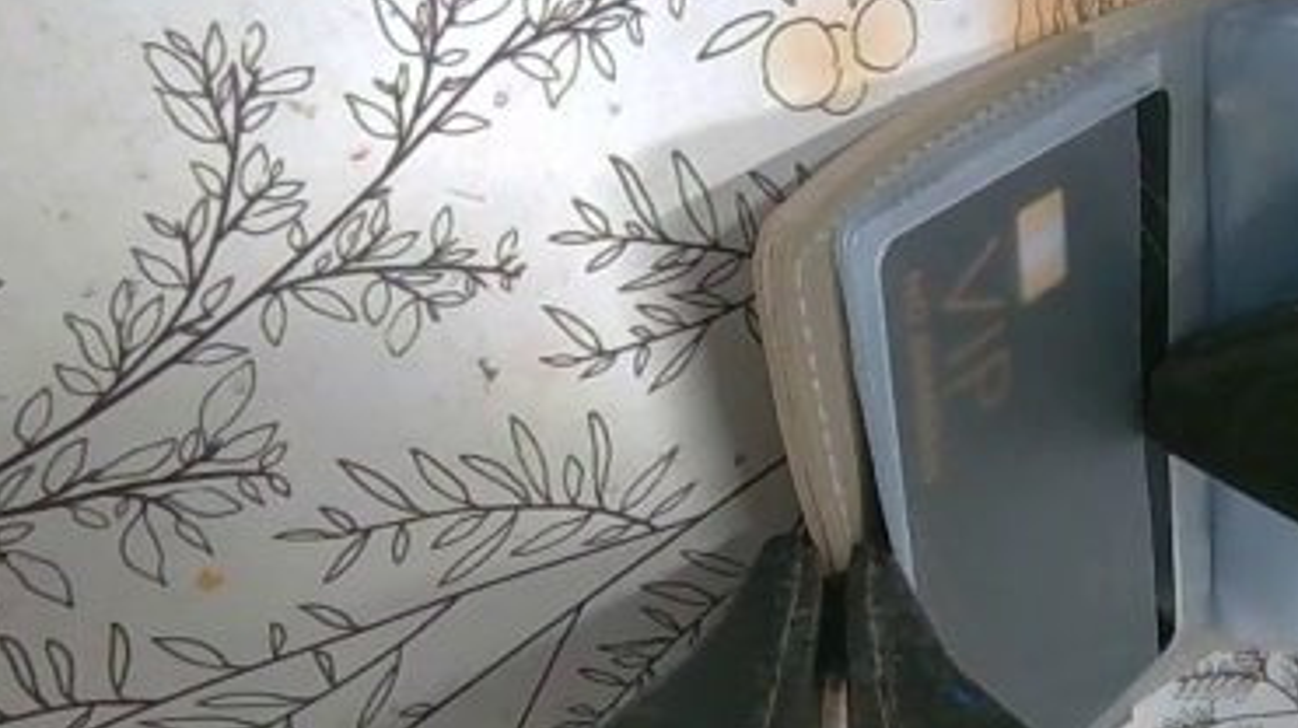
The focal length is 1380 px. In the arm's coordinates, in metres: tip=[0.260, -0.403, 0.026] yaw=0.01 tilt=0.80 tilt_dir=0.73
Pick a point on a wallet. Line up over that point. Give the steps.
Wallet: pixel (1219, 152)
Spot straight below the gripper: (831, 577)
Gap right in the picture ~ 0.062 m
Gap up in the picture ~ 0.038 m
Picture right, in the arm's axes = (cos(yaw), sin(yaw)) = (cos(0.01), sin(0.01)) = (1.000, 0.010)
Picture up, in the arm's axes = (-sin(yaw), cos(yaw)) = (-0.010, 1.000)
Move = gap right * picture right + gap up * picture up = 0.062 * (1.000, 0.010) + 0.038 * (-0.010, 1.000) = (0.062, 0.039) m
Target = tip + move = (0.260, -0.403) + (0.062, 0.039) = (0.322, -0.364) m
Length of the move = sqrt(0.062**2 + 0.039**2) = 0.073 m
Lined up before moving (within 0.02 m)? 0.073 >= 0.02, so no
